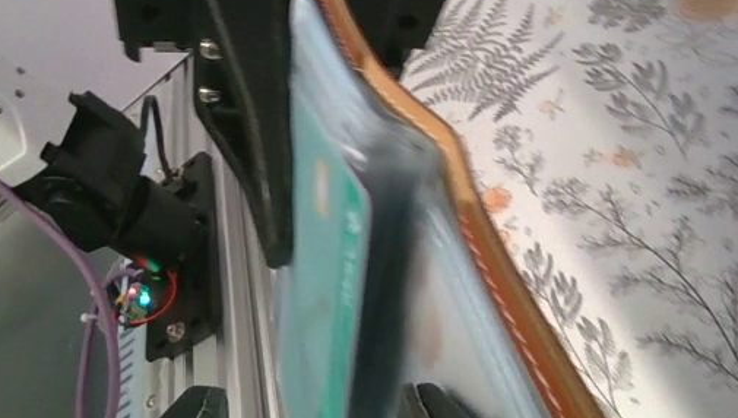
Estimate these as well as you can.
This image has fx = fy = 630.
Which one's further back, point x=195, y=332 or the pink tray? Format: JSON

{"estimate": null}

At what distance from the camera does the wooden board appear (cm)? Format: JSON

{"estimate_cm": null}

Roughly how far is point x=417, y=225 from the teal-green card at pixel x=328, y=306 in the actual scene (cm)? Format: JSON

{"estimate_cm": 2.5}

